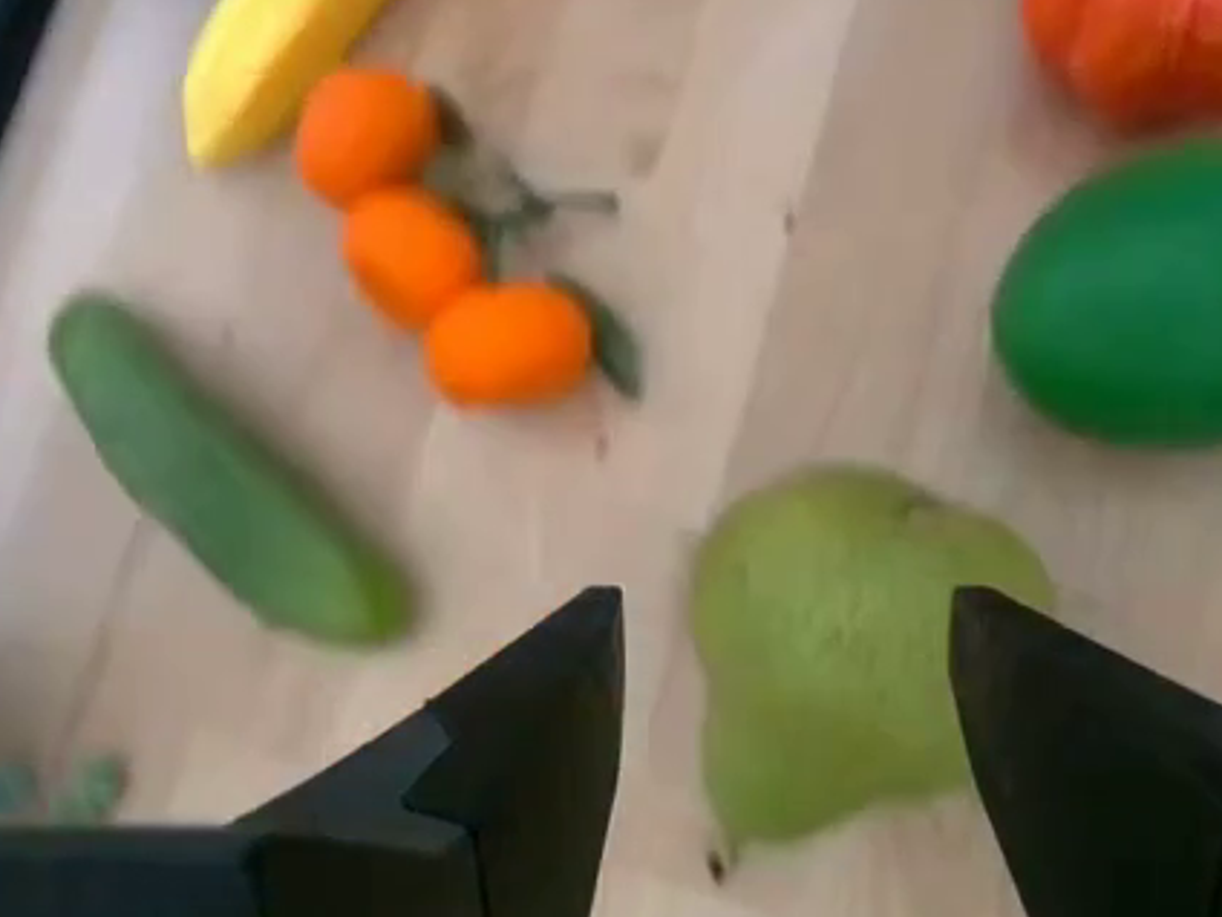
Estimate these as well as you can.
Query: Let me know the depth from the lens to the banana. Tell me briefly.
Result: About 29.2 cm.
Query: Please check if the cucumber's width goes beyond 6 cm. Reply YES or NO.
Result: NO
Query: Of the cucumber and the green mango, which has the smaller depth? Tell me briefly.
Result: The green mango, I think.
